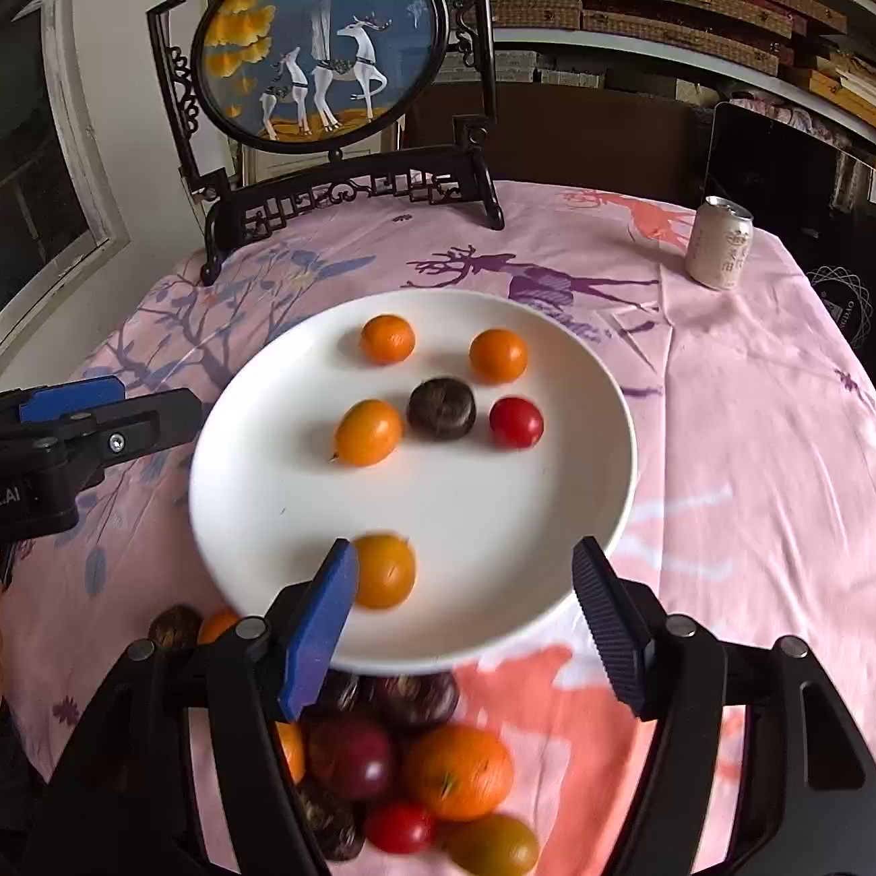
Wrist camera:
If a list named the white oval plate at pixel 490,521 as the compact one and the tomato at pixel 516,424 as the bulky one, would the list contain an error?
yes

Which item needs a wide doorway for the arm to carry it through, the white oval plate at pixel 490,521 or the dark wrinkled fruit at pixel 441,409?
the white oval plate

